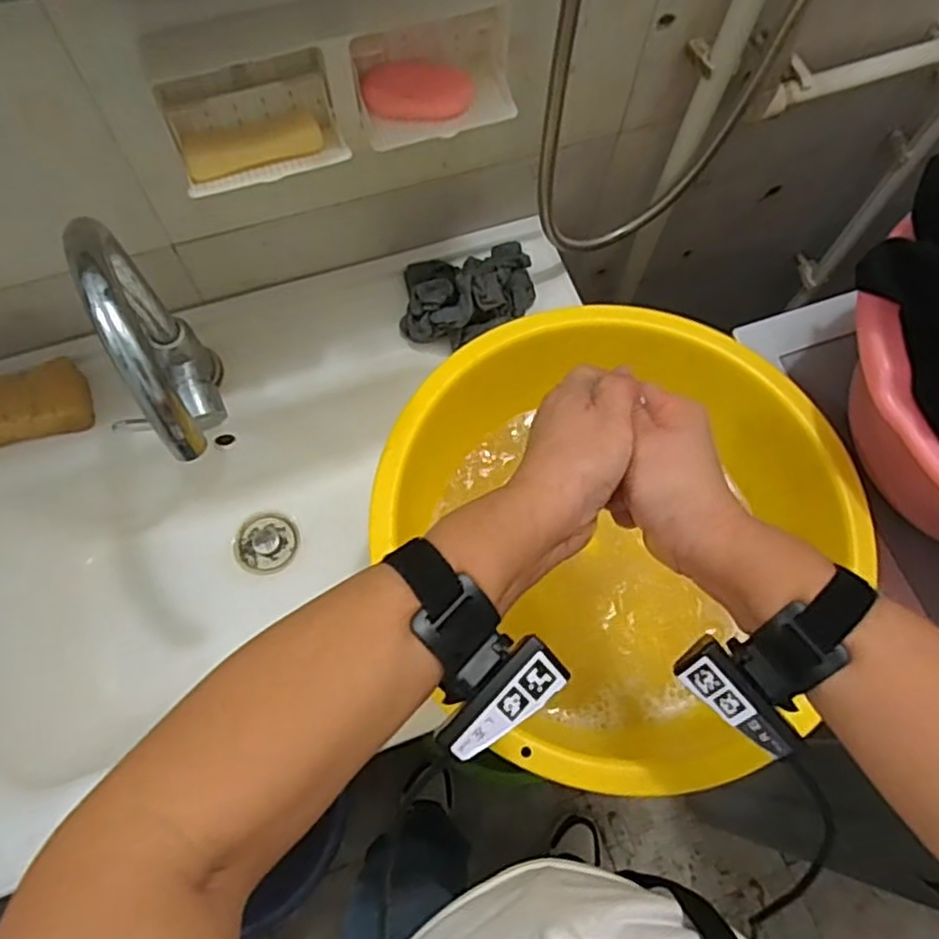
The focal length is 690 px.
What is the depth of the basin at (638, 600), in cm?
58.2
